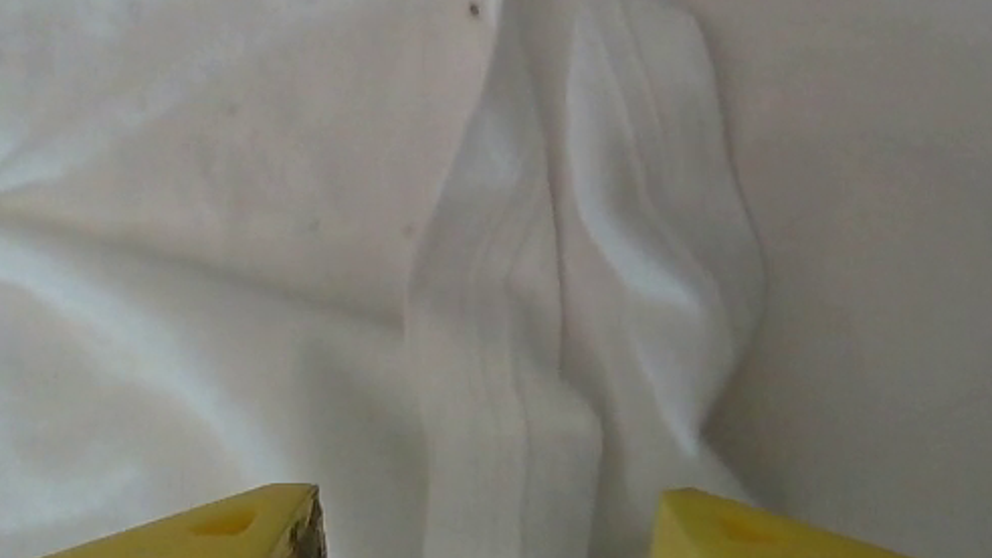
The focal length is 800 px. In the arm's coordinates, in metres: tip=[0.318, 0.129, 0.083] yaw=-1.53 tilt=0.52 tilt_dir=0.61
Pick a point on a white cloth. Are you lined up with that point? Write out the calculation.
White cloth: pixel (245, 174)
Where the gripper would land: (586, 397)
Offset right in the picture ≈ -0.077 m
Offset up in the picture ≈ 0.045 m
Picture right, in the arm's axes = (cos(yaw), sin(yaw)) = (cos(-1.53), sin(-1.53)) = (0.041, -0.999)
Picture up, in the arm's axes = (-sin(yaw), cos(yaw)) = (0.999, 0.041)
Move = offset right × picture right + offset up × picture up = -0.077 × (0.041, -0.999) + 0.045 × (0.999, 0.041) = (0.042, 0.079) m
Goal = tip + move = (0.318, 0.129) + (0.042, 0.079) = (0.360, 0.208) m
Length of the move = √(0.042² + 0.079²) = 0.089 m
Lined up (within 0.02 m)? 0.089 ≥ 0.02, so no
